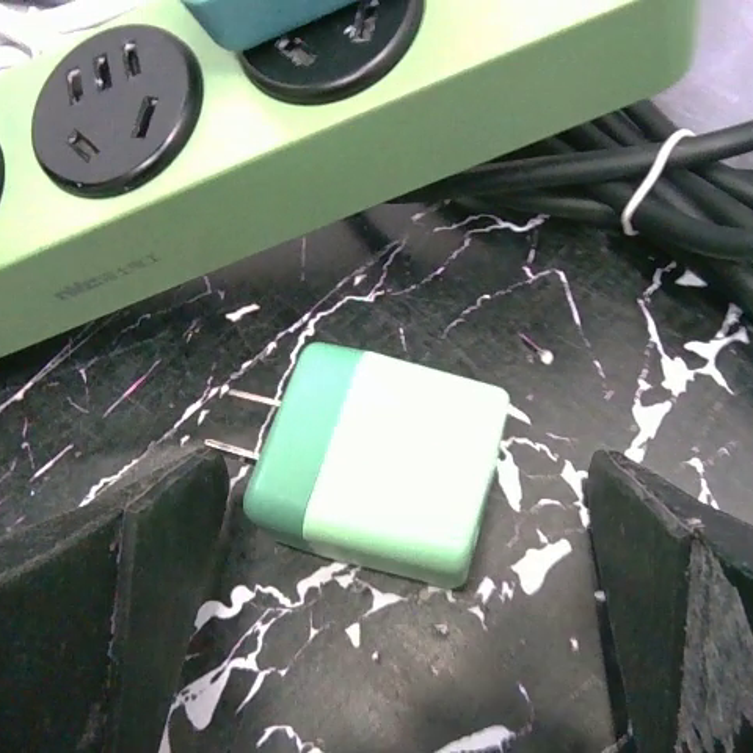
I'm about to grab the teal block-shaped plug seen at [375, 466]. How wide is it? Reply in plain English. Side to side, the width of the teal block-shaped plug seen at [375, 466] is about 4.6 centimetres.
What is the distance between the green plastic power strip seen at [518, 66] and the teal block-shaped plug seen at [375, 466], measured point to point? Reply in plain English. Taking depth into account, the green plastic power strip seen at [518, 66] and the teal block-shaped plug seen at [375, 466] are 7.9 centimetres apart.
